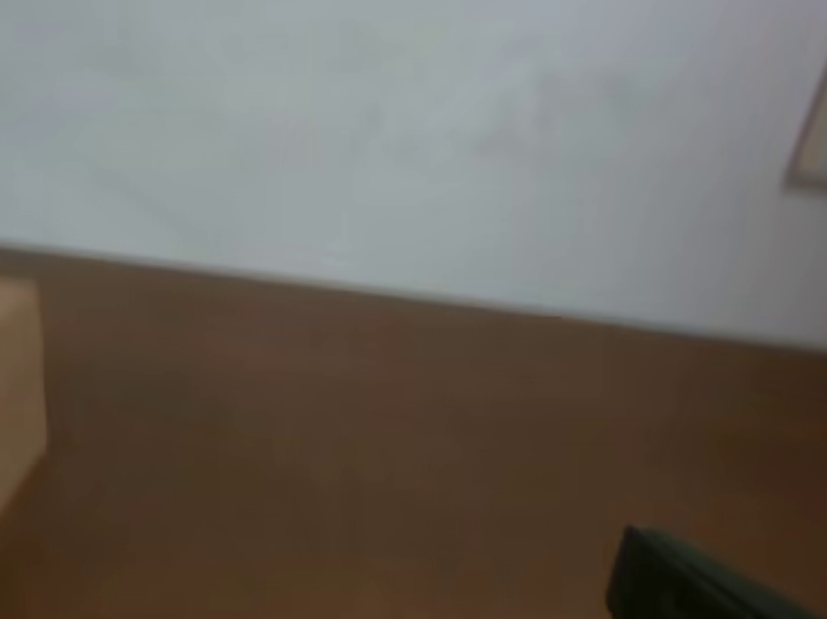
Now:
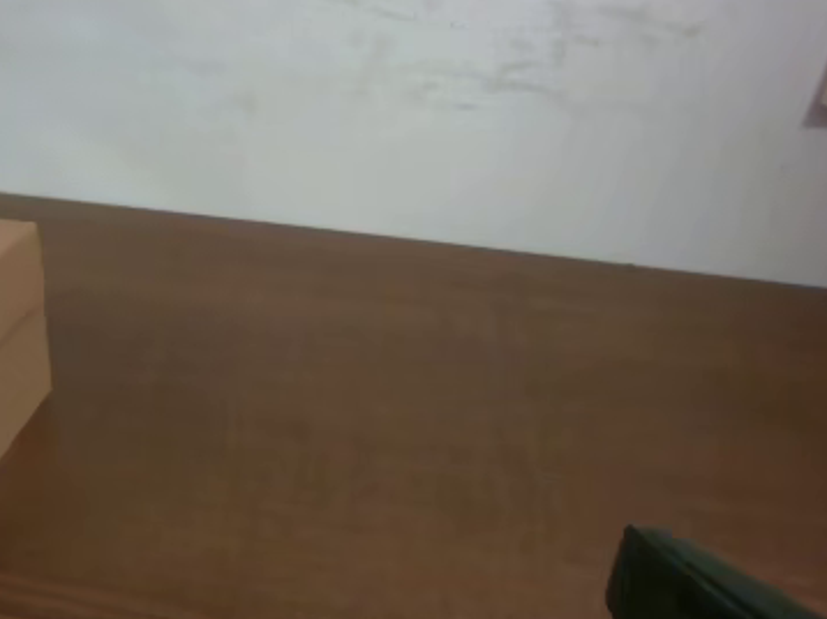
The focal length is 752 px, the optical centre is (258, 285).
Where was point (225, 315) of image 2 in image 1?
[218, 371]
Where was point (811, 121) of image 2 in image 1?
[787, 187]
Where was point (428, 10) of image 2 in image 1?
[417, 78]
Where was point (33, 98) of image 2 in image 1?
[34, 155]
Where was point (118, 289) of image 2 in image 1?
[114, 345]
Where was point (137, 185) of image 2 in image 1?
[134, 240]
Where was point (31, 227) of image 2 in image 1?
[29, 289]
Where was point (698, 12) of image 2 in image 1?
[675, 83]
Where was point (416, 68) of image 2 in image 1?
[406, 132]
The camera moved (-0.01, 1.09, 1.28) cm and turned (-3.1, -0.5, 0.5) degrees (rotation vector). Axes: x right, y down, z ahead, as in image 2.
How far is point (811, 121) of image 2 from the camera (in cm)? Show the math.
In image 1: (787, 187)
Lens distortion: small
Without the rotation = (787, 187) rotated by (3.1, 0.5, -0.5) degrees = (801, 140)
Parallax in y = 140 − 121 = 19 px
Pixels from centre = 140 − 285 = -145 px
Depth = (focal length × move down − pixels from centre × move ahead) / parallax = (752 × 1.09 − (-145) × 1.28) / 19 = (819.68 − (-185.6)) / 19 = 1005.28 / 19 = 52.9 cm
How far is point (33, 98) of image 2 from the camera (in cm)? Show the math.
In image 1: (34, 155)
Lens distortion: small
Without the rotation = (34, 155) rotated by (3.1, 0.5, -0.5) degrees = (37, 115)
Parallax in y = 115 − 98 = 17 px
Pixels from centre = 115 − 285 = -170 px
Depth = (focal length × move down − pixels from centre × move ahead) / parallax = (752 × 1.09 − (-170) × 1.28) / 17 = (819.68 − (-217.6)) / 17 = 1037.28 / 17 = 61.0 cm
